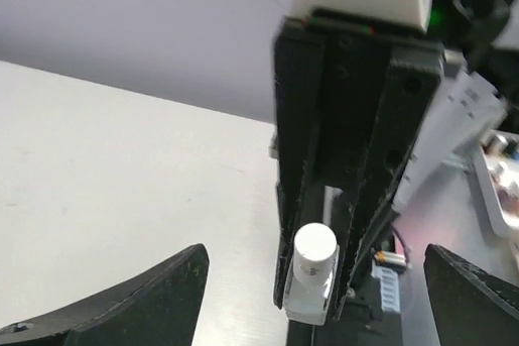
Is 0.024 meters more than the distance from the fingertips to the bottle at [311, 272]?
yep

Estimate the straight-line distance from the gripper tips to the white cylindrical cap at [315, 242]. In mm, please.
~4 millimeters

